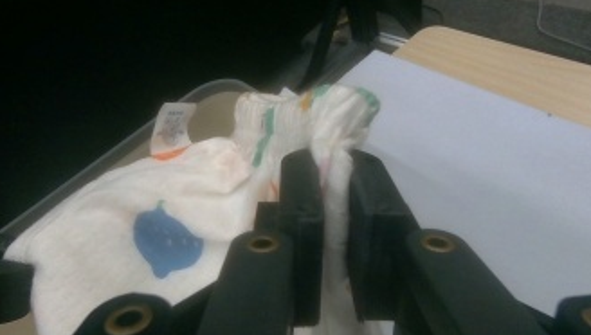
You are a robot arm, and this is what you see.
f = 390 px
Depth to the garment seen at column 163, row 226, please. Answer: Approx. 146 mm.
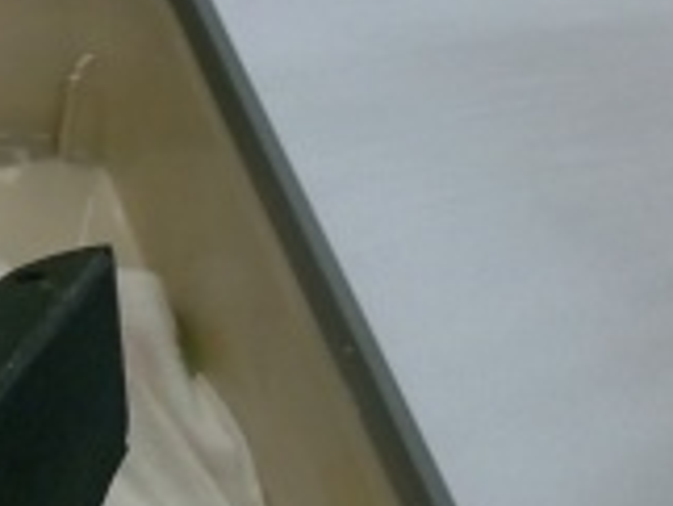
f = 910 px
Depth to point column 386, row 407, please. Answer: Approx. 170 mm.
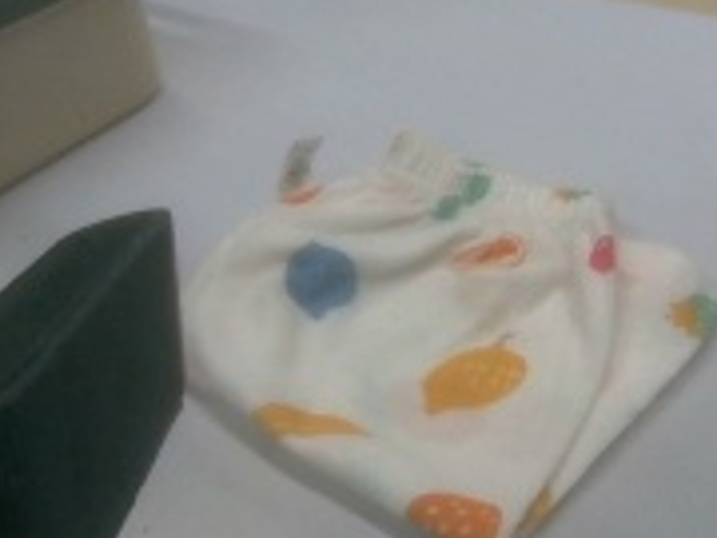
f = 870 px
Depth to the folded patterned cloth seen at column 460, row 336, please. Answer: Approx. 293 mm.
